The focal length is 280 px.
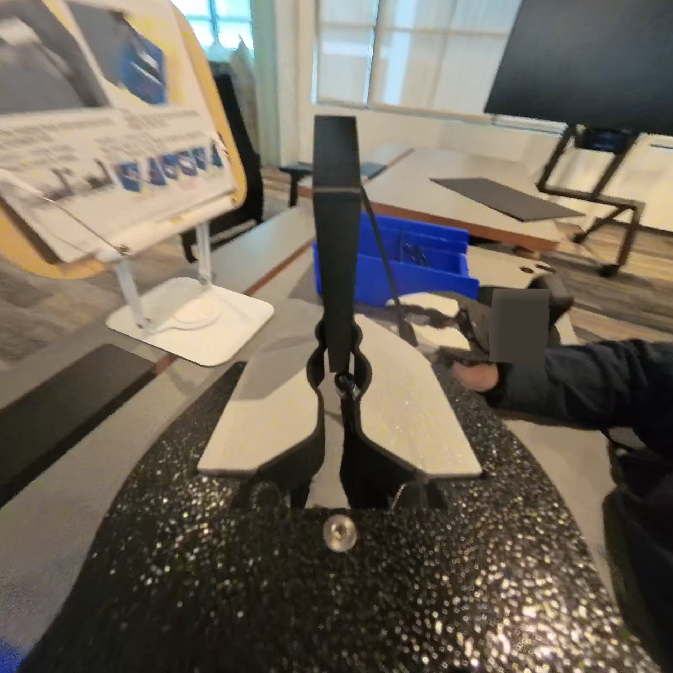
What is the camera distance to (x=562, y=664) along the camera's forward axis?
3.7 centimetres

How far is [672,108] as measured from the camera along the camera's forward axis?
181.2cm

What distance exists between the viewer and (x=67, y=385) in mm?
359

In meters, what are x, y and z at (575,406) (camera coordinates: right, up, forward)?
(0.305, -0.089, 0.360)

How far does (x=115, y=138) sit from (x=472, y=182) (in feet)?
3.846

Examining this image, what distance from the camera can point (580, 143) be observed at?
201.5 cm

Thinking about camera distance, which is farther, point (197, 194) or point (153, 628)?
point (197, 194)

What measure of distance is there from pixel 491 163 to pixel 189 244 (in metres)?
1.487

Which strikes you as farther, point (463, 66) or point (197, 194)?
point (463, 66)

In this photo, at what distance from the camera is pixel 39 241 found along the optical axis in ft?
0.820

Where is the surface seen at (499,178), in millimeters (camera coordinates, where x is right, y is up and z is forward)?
(684, 663, 1183)

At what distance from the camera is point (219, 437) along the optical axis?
7.0 centimetres

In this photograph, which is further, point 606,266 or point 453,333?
point 606,266

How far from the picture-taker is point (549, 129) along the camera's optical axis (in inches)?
117.53

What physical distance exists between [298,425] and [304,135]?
4790 millimetres

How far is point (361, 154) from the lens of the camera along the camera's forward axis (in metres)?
3.667

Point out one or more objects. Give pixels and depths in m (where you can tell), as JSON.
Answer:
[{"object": "long black USB hub", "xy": [335, 218], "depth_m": 0.063}, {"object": "dark sleeve", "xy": [583, 382], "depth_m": 0.356}, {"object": "blue divided bin", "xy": [419, 270], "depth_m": 0.458}, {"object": "thin black cable", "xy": [386, 262]}, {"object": "grey table", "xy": [90, 455], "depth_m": 0.300}, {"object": "white stand", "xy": [189, 317], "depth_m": 0.461}]

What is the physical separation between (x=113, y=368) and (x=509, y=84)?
2.875 m
